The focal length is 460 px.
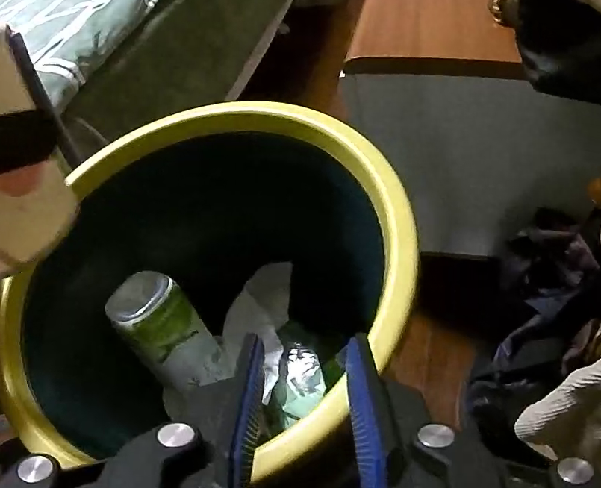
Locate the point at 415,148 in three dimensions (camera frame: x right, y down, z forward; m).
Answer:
(0.153, -0.126, 0.589)

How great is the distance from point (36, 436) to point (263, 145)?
0.687 ft

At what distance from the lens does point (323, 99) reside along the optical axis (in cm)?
147.5

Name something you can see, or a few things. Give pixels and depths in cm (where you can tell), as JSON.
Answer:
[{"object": "wrapper", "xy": [301, 368], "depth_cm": 34.5}, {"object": "green bottle", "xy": [159, 338]}, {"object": "cup", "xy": [10, 204]}]

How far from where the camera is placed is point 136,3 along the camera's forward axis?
809mm

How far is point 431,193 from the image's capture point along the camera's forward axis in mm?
649

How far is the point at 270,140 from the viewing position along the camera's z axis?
10.90 inches

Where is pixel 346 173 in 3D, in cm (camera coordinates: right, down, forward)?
(2.5, -3.8, 24.6)

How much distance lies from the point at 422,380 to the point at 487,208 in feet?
1.179

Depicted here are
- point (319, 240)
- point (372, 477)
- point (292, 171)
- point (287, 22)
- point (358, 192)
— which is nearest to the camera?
point (372, 477)

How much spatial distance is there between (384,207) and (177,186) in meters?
0.161

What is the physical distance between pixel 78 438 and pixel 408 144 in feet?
1.702

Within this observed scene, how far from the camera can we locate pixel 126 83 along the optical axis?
786 millimetres

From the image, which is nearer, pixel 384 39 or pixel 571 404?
pixel 571 404

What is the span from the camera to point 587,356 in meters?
0.488

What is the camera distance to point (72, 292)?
0.276m

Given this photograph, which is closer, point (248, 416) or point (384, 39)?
point (248, 416)

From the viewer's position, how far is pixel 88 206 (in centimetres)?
28.2
